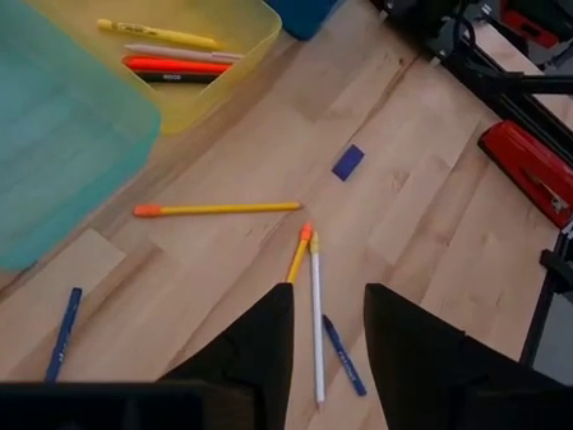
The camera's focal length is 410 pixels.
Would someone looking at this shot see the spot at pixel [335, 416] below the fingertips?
Yes.
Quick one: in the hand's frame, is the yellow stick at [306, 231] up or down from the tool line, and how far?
Down 0.097 m.
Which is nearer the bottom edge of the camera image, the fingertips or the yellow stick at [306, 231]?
The fingertips.
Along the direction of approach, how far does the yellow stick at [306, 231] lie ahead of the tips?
Roughly 0.330 m.
